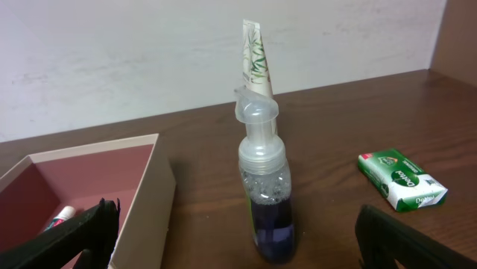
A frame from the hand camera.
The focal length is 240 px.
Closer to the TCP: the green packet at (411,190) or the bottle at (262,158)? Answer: The bottle
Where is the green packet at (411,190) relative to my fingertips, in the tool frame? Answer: Right 7.8 inches, then down 4.0 inches, then forward 5.9 inches
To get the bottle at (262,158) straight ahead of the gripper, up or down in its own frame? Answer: Down
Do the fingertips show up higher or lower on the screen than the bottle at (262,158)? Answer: Lower
